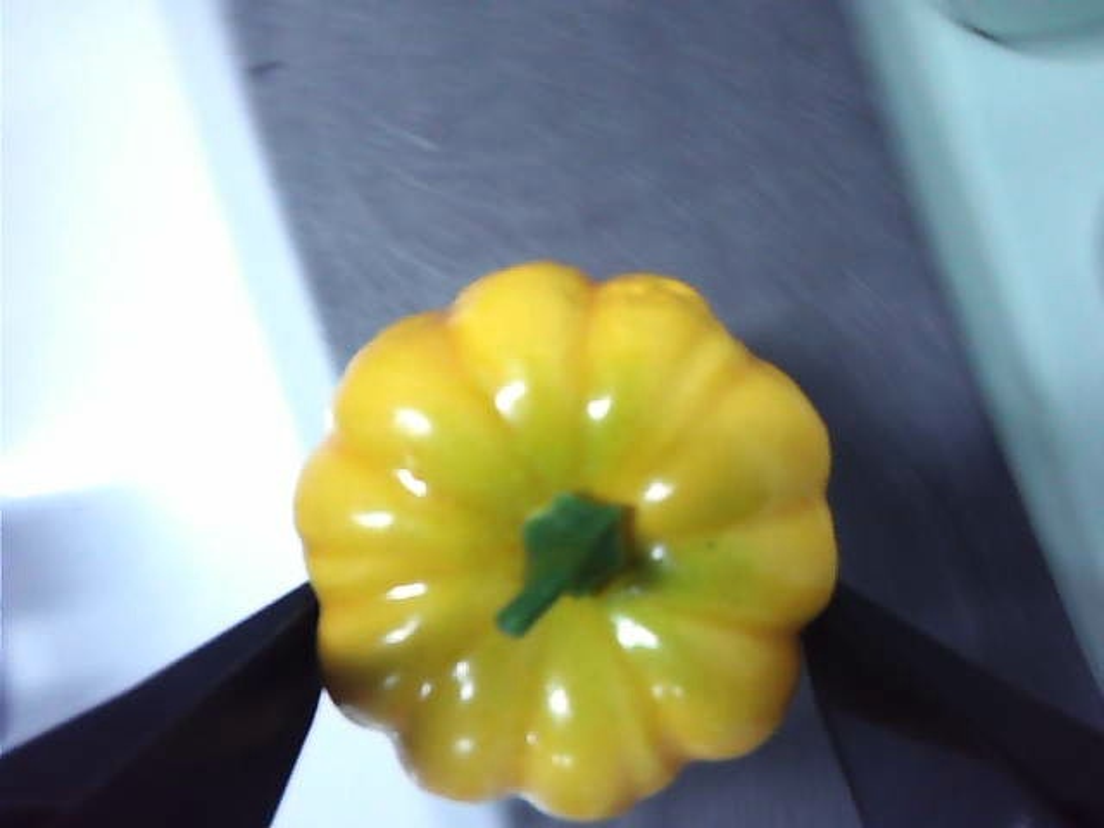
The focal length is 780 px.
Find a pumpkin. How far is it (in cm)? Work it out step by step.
Pixel: (571, 535)
Edges: (304, 540), (832, 540)
Size in pixels = 832 - 304 = 528 px
Real size ≈ 6.9 cm
Distance = focal length * real size / size in pixels = 780 * 6.9 / 528 = 10.2 cm
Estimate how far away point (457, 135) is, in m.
0.209
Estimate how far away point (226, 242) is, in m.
0.216
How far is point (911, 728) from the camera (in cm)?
8.8
